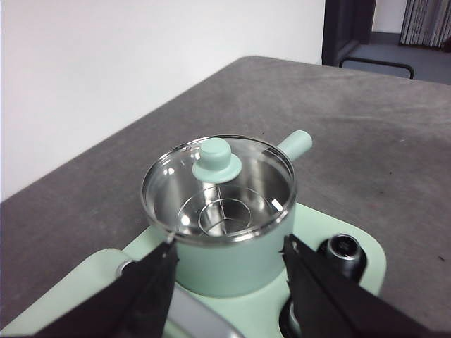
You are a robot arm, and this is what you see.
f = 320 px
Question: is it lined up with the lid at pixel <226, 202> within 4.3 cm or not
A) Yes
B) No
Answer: B

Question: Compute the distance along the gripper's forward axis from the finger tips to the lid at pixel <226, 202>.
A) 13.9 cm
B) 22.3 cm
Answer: B

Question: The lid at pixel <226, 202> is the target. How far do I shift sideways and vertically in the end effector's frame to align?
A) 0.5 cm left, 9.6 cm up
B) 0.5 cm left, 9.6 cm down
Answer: B

